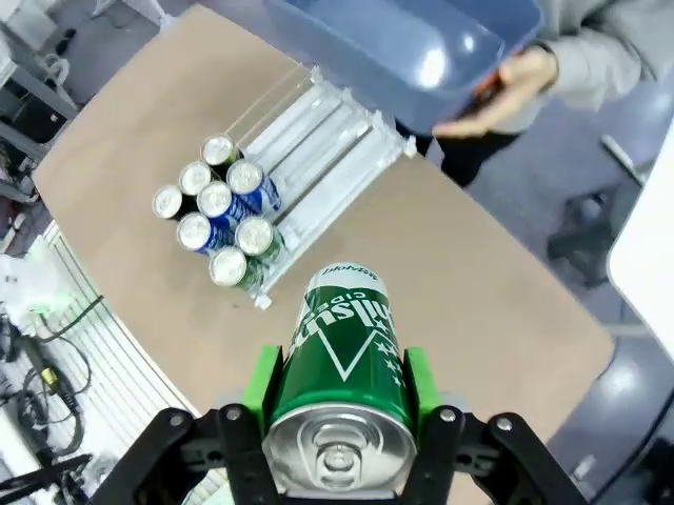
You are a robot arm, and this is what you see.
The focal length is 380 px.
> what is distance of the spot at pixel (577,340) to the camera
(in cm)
57 centimeters
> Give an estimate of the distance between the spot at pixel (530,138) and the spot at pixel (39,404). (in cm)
214 centimeters
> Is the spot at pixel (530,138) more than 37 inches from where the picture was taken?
yep
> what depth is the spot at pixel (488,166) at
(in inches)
62 inches
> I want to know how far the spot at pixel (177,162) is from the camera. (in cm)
67 centimeters
